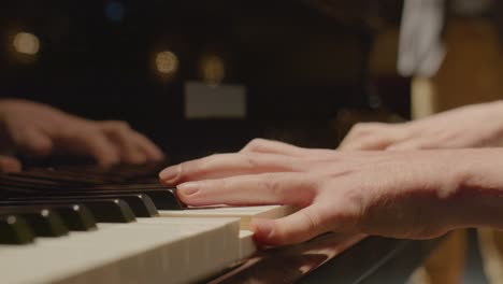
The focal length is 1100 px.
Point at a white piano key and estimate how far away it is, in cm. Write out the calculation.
Position in the image: (233, 213)
Edge pixels: (159, 213), (295, 210)
Apparent size = √((295 − 159)² + (213 − 210)²) = 136 px
Actual size ≈ 7.3 cm
Distance = focal length × actual size ÷ apparent size = 1100 × 7.3 ÷ 136 = 59.0 cm
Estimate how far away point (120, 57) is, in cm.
80.4
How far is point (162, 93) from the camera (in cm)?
84.9
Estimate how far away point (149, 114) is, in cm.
82.8
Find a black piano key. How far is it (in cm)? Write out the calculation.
Position in the image: (132, 200)
Edge pixels: (9, 198), (155, 206)
Apparent size = √((155 − 9)² + (206 − 198)²) = 146 px
Actual size ≈ 7.7 cm
Distance = focal length × actual size ÷ apparent size = 1100 × 7.7 ÷ 146 = 58.0 cm
